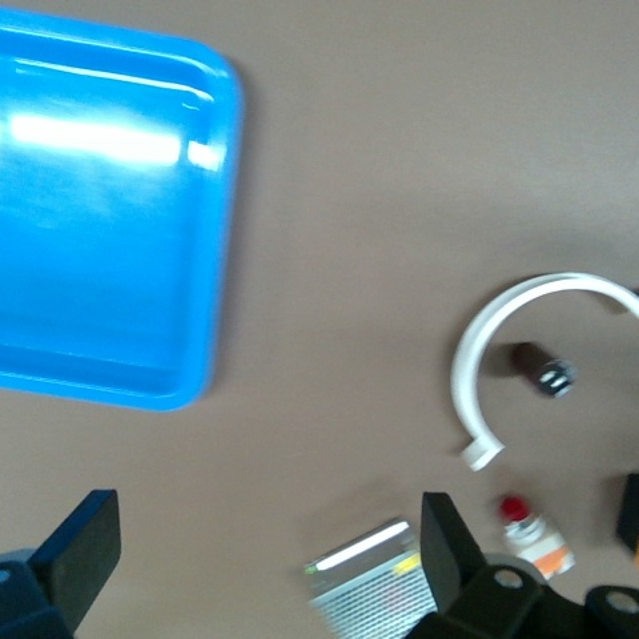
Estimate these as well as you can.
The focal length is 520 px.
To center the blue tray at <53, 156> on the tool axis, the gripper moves 7 inches left and 7 inches up.
